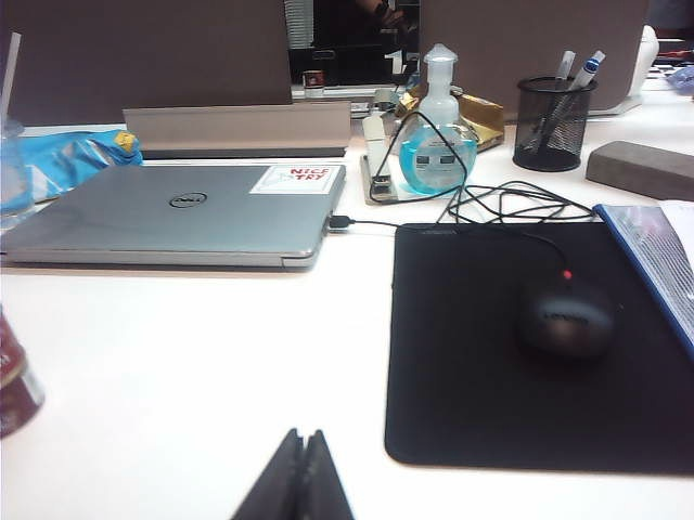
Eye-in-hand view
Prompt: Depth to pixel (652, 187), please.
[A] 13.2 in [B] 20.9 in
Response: B

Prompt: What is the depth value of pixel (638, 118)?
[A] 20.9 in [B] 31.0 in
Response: B

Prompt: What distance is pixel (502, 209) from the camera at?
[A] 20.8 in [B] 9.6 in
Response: A

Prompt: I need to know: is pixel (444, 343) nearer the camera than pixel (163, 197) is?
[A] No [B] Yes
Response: B

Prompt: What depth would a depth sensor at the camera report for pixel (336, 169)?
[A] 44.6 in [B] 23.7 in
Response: B

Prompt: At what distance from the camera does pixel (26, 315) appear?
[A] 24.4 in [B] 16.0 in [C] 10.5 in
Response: B

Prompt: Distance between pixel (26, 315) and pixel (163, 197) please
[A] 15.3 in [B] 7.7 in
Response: B

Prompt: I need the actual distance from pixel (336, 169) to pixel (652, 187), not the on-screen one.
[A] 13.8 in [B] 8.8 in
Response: A

